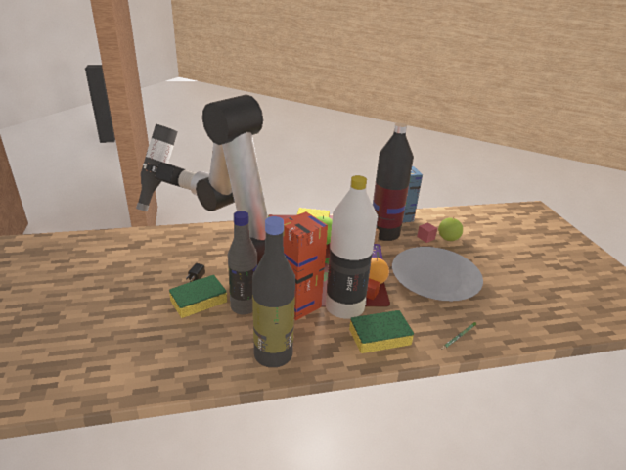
farther from lens, the plate at (437, 273) or the box at (306, 259): the plate
the sponge at (380, 331) distance from viewpoint: 94.5cm
the bottle at (392, 183) depth: 119.6cm
depth order the point at (309, 242) vs the point at (218, 182) - farther: the point at (218, 182)
camera depth of the point at (214, 281): 105.4cm
lens-to-point at (395, 338) distance: 93.8cm
